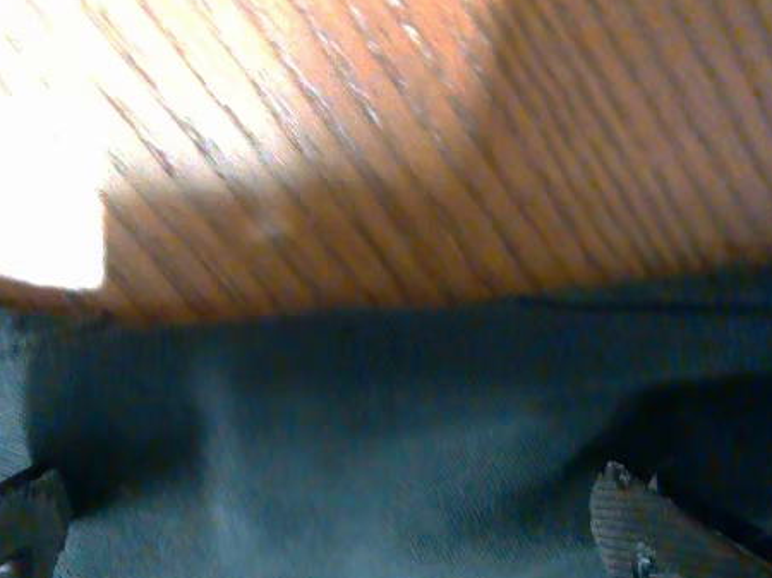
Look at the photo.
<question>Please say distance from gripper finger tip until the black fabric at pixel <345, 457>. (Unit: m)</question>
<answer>Approximately 0.007 m</answer>
